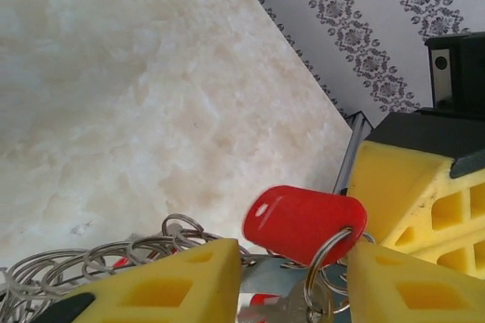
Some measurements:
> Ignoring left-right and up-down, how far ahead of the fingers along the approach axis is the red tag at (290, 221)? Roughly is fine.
1 cm ahead.
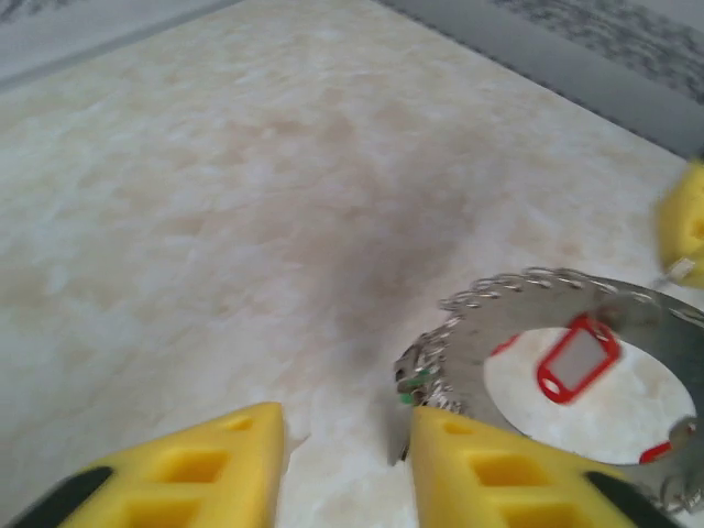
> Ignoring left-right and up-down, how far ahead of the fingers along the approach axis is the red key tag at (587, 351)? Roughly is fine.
8 cm ahead.
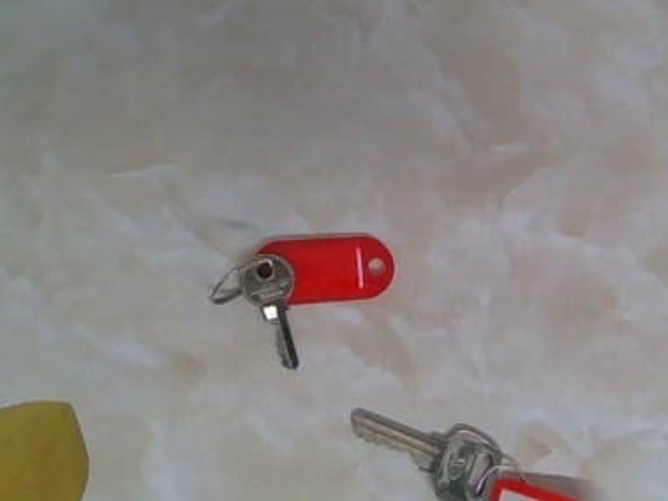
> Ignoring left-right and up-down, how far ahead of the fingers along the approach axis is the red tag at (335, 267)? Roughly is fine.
13 cm ahead.
